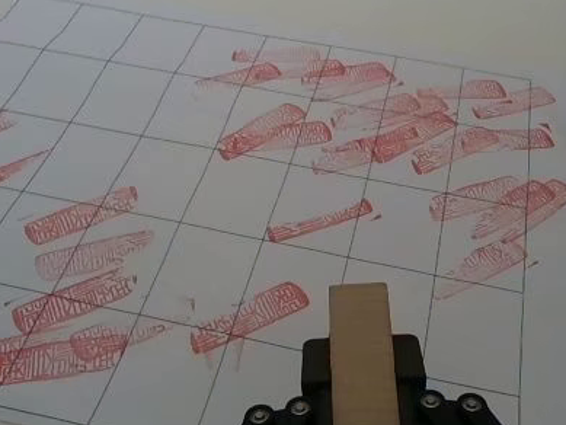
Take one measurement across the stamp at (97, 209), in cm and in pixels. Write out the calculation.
Real span ≈ 4.3 cm
Edges: (27, 235), (137, 195)
Apparent span = √((137 - 27)² + (235 - 195)²) = 117 px
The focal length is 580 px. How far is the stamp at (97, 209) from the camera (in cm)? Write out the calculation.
Distance from the camera = focal length · real span / apparent span = 580 · 4.3 / 117 = 21.3 cm
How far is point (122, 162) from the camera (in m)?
0.237
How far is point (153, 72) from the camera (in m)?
0.267
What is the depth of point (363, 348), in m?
0.161
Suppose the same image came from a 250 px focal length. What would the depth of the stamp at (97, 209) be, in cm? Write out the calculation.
Distance from the camera = focal length · real span / apparent span = 250 · 4.3 / 117 = 9.2 cm
